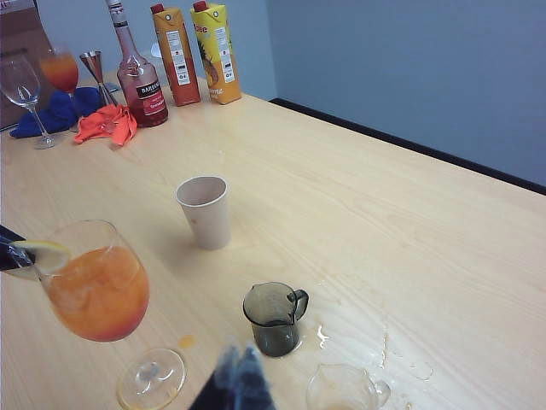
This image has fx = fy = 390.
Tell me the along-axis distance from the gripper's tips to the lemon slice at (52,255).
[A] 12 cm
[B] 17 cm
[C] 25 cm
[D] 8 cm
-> [B]
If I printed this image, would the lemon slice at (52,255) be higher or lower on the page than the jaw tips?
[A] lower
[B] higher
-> [B]
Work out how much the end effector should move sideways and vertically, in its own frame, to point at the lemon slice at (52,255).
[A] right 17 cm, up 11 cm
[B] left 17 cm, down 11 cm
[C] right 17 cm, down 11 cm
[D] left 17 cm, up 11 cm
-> [B]
